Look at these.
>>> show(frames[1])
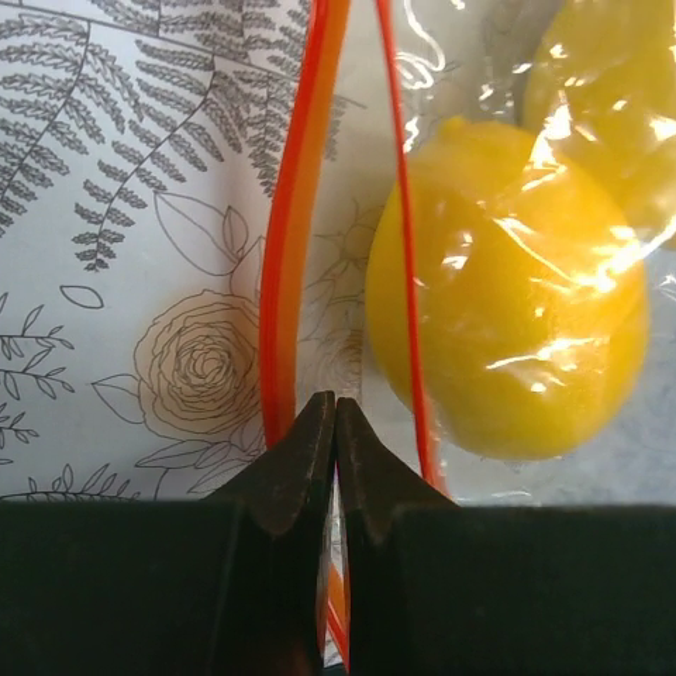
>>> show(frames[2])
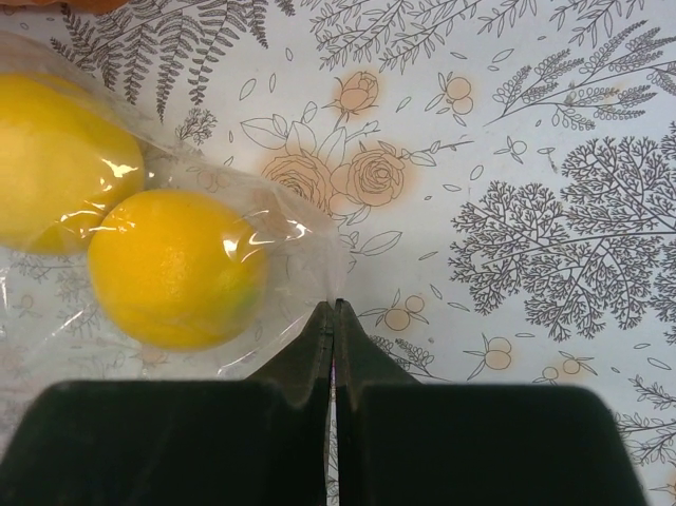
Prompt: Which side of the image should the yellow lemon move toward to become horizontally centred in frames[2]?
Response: right

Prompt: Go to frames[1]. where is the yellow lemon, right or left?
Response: right

